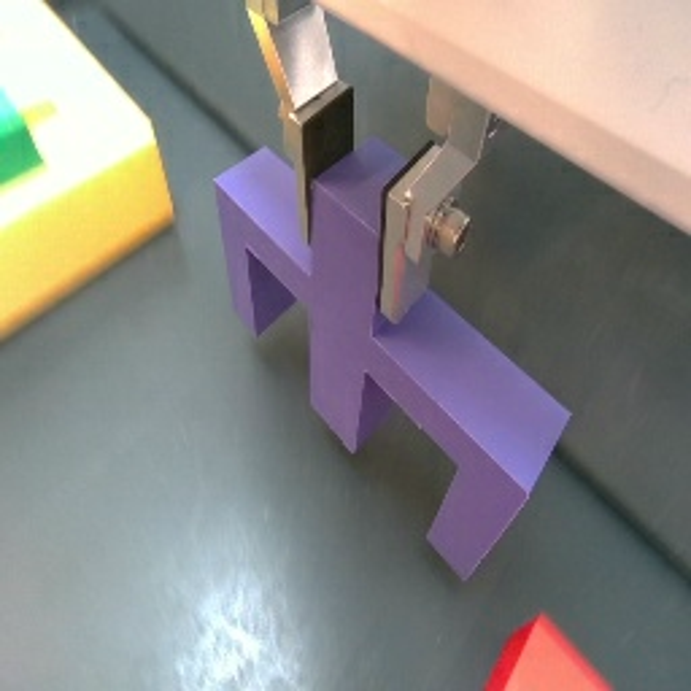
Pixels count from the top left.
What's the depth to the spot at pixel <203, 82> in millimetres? Depth: 365mm.
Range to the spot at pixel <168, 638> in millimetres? 185mm from the camera.
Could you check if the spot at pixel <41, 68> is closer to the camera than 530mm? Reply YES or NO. YES
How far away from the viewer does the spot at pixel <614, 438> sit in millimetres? The camera is 214mm from the spot at pixel <614, 438>.
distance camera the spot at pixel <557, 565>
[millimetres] About 207mm from the camera.
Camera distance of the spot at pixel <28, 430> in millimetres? The camera is 227mm from the spot at pixel <28, 430>.
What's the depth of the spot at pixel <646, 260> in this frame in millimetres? About 206mm.
